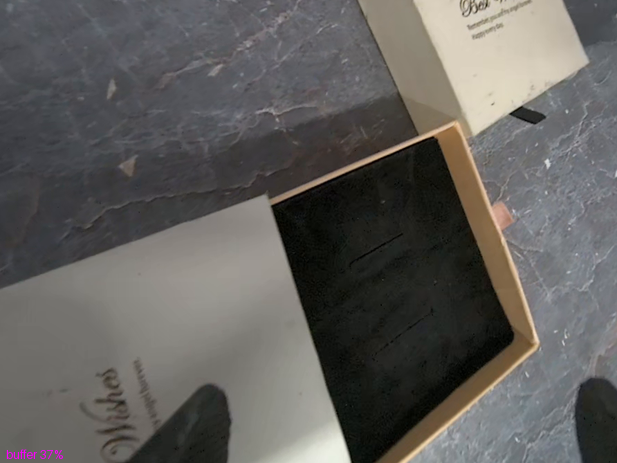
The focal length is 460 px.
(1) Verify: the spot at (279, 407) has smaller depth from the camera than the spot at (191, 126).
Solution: Yes.
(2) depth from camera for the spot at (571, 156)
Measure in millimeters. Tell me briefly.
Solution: Around 222 mm.
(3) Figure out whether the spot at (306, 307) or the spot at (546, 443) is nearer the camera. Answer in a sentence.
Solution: The spot at (306, 307) is closer to the camera.
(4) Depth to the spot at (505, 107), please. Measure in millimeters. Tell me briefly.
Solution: Depth: 166 mm.
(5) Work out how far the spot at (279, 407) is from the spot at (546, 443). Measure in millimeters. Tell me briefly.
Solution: Approximately 143 mm.
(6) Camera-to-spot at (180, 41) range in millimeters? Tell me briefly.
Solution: About 169 mm.
